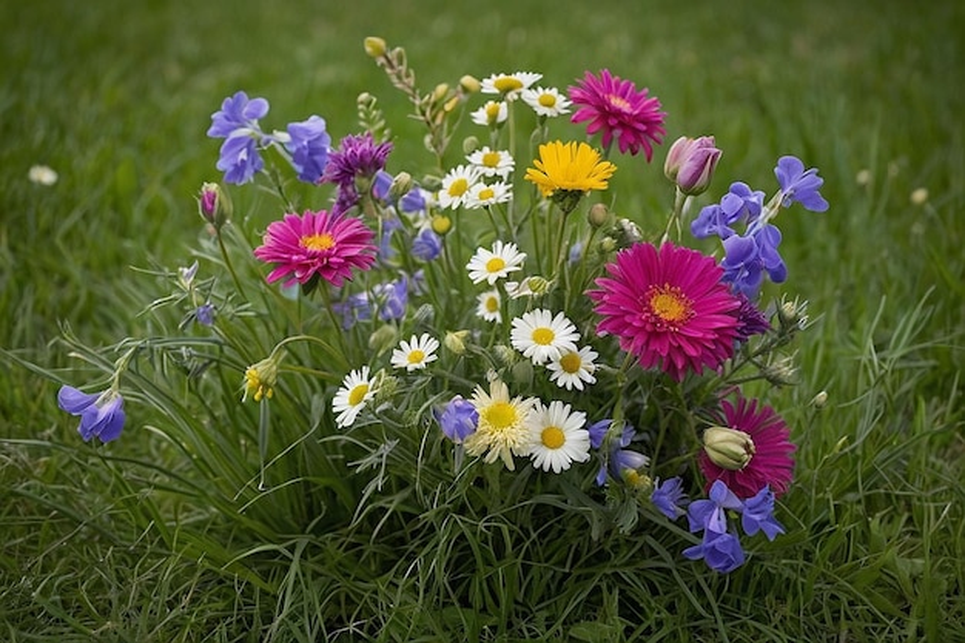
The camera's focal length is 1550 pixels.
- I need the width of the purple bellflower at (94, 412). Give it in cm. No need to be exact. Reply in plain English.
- It measures about 4 cm.
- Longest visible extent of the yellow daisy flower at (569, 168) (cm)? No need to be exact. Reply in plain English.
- 5 cm or so.
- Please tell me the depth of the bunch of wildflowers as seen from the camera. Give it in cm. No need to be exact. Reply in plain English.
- 86 cm.
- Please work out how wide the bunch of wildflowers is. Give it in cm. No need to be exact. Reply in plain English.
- I'd estimate 34 cm.
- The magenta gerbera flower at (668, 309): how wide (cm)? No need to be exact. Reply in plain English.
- 8 cm
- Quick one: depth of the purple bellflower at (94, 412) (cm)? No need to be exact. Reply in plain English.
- 84 cm, roughly.
